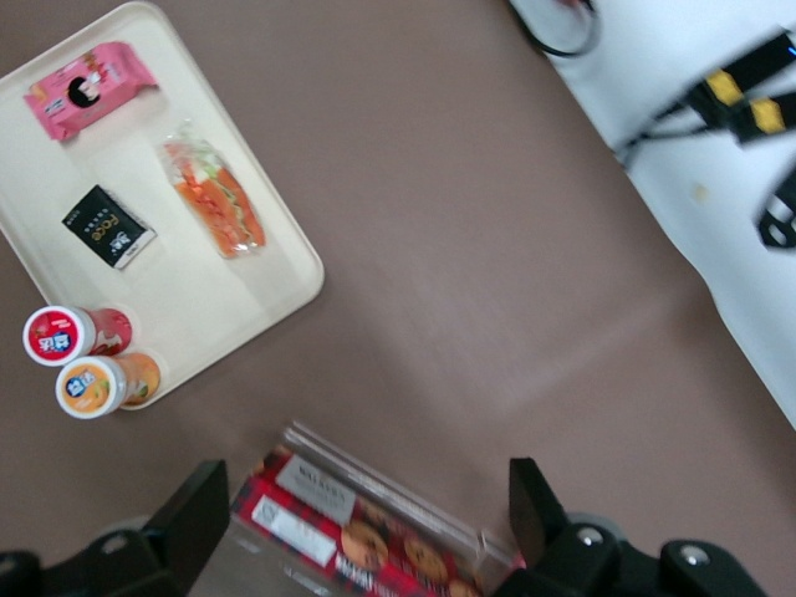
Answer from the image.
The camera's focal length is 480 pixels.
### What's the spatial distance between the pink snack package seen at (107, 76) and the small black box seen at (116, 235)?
16.0cm.

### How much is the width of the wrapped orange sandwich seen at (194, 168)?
5.3cm.

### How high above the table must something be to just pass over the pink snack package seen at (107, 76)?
4.0cm.

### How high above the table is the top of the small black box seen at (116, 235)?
3.0cm.

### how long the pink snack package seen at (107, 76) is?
11.5cm.

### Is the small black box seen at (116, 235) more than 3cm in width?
Yep.

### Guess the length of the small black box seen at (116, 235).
7.5cm.

